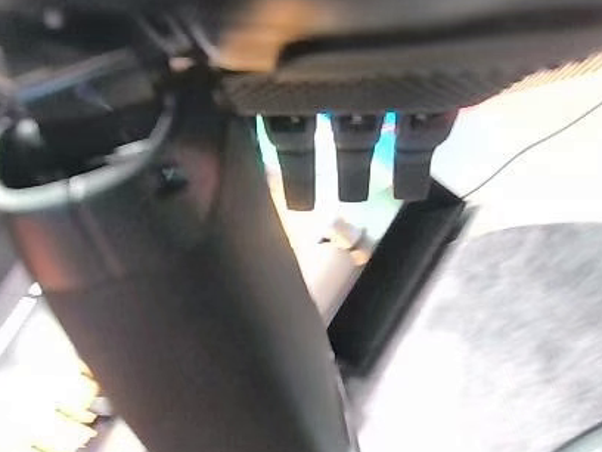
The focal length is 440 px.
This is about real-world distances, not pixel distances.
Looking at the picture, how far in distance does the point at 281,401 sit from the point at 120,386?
24 mm

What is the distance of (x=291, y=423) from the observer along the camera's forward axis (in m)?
0.073

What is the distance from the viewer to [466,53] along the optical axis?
0.184 ft

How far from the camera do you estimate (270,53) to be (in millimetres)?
57

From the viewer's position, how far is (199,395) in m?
0.065

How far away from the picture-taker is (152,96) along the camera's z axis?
5.4cm

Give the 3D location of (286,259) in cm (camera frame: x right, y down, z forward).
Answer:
(-0.2, 0.5, 7.1)

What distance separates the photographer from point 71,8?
0.164ft

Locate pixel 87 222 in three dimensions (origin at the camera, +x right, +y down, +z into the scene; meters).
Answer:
(-0.024, 0.000, 0.051)

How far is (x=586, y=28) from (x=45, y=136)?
2.61 inches

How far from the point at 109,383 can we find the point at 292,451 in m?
0.033

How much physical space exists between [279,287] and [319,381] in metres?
0.021

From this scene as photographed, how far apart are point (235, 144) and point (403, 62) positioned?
0.081 feet

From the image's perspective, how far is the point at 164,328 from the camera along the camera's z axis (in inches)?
2.31

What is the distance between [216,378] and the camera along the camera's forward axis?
64mm

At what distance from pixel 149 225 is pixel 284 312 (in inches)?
1.04

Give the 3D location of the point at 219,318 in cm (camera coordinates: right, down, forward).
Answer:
(-1.1, 1.3, 6.1)

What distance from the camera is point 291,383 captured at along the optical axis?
2.80 inches
